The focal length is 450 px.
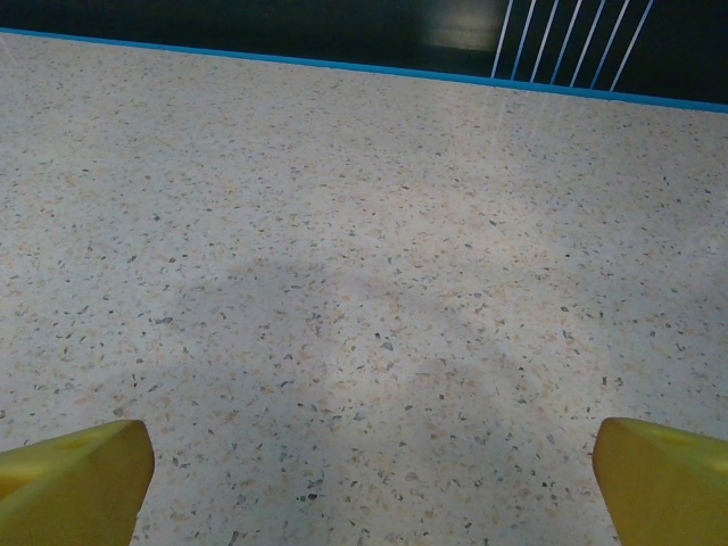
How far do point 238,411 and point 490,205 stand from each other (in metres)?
0.18

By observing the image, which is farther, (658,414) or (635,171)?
(635,171)

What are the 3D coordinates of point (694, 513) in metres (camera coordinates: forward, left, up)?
(0.067, -0.050, -0.036)

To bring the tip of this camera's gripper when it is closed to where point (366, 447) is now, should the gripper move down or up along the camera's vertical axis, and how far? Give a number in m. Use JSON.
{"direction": "down", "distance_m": 0.029}

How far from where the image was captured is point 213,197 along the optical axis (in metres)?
0.26

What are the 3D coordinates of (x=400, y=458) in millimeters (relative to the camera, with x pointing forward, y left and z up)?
(165, -13, -67)

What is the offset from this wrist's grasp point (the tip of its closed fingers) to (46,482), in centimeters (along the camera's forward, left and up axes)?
(-2.6, 5.0, 0.3)

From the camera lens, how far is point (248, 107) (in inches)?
13.18

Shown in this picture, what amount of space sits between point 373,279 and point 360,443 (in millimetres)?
83

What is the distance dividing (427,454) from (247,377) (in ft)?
0.26

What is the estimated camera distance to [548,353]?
0.20m

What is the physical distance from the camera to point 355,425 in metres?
0.17

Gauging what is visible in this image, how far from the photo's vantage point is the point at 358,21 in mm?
400

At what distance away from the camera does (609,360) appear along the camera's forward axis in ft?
0.65

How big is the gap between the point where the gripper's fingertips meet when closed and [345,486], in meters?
0.08

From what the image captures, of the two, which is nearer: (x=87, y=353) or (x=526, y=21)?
(x=87, y=353)

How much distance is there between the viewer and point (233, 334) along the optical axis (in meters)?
0.20

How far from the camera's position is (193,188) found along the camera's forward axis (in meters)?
0.27

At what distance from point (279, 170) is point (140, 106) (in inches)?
5.37

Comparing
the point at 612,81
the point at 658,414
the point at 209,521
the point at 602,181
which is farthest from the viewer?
the point at 612,81

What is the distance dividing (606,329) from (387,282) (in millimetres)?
107

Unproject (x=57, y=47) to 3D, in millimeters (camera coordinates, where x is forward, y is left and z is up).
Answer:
(391, 273, 204)

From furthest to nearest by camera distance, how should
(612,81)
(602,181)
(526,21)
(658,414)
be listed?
(612,81) > (526,21) > (602,181) > (658,414)

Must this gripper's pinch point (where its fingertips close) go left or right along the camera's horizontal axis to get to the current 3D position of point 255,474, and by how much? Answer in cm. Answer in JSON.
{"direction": "left", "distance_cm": 4.1}

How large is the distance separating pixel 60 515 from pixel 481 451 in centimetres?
13.8

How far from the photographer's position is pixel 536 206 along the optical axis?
10.67 inches

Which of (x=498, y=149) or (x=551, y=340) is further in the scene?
(x=498, y=149)
